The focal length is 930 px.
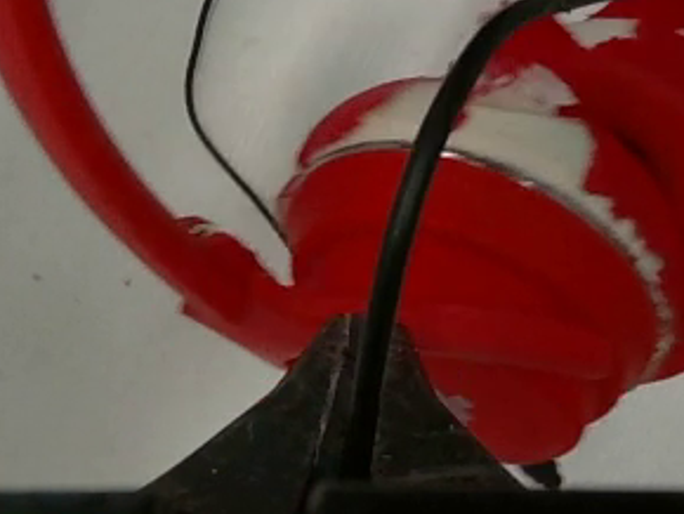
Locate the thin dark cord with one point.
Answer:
(416, 170)

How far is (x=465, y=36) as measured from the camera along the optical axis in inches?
13.24

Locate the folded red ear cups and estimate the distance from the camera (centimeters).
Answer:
(515,265), 15.6 centimeters

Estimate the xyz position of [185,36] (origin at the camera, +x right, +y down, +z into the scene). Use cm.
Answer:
(-5.7, -8.1, 34.3)

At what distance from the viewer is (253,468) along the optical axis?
0.09 meters

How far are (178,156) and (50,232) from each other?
0.06 metres

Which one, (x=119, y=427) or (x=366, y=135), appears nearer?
(x=366, y=135)

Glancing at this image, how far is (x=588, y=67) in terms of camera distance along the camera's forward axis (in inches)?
6.60

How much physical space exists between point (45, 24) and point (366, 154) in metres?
0.06

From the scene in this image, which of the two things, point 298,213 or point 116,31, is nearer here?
point 298,213

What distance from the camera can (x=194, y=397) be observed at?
1.153 feet

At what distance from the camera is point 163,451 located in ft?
1.16

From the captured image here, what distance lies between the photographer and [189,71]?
0.34m

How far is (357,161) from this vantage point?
0.527 ft

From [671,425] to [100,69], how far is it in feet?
0.82

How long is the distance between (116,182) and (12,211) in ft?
0.80

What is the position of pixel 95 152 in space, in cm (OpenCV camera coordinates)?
(-3.2, -1.4, 12.3)

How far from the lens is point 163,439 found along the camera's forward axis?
1.159 ft

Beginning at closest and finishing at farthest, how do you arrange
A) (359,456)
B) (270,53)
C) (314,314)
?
(359,456), (314,314), (270,53)
